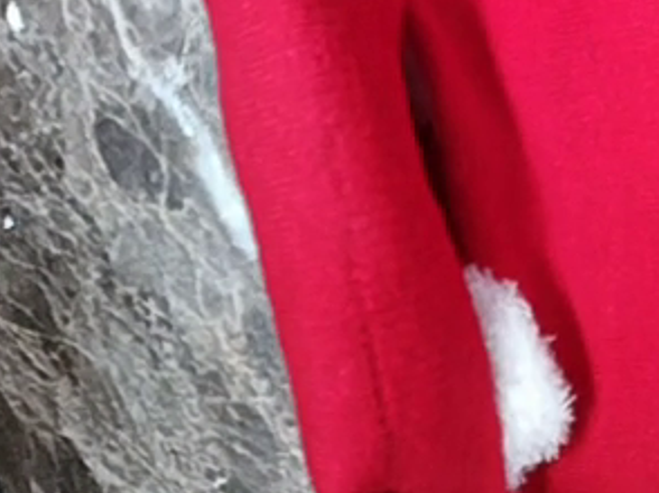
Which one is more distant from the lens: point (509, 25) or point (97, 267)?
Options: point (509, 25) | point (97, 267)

point (97, 267)

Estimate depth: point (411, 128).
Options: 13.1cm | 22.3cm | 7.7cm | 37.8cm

7.7cm

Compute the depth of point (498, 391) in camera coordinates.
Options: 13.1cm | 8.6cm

8.6cm

